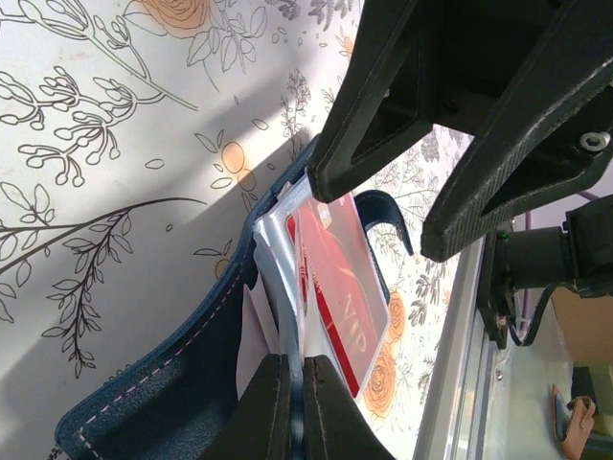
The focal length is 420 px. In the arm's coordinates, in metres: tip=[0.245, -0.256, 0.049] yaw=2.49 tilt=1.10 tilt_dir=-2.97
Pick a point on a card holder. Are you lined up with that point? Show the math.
Card holder: pixel (157, 414)
Spot straight below the gripper: (191, 373)
Gap right in the image: about -0.010 m
Gap up in the image: about -0.010 m
Image right, in the arm's axes = (cos(yaw), sin(yaw)) = (cos(2.49), sin(2.49)) = (-0.795, 0.606)
Image up, in the arm's axes = (-sin(yaw), cos(yaw)) = (-0.606, -0.795)
Move = gap right * image right + gap up * image up = -0.010 * (-0.795, 0.606) + (-0.010) * (-0.606, -0.795) = (0.014, 0.002) m
New position = tip + move = (0.245, -0.256) + (0.014, 0.002) = (0.259, -0.254) m
Distance to move = sqrt(0.014^2 + 0.002^2) = 0.014 m
Lined up (within 0.02 m)? 0.014 < 0.02, so yes
